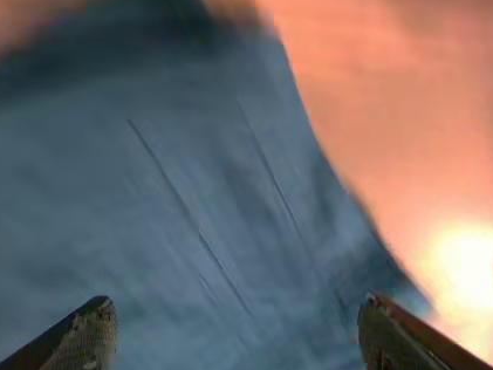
Question: Which way to the navy cloth located at 96,192 from the tool tip, left or right?
Answer: left

Question: I want to know how far the navy cloth located at 96,192 is from the camera. Give it in mm. Just the number.
Answer: 221

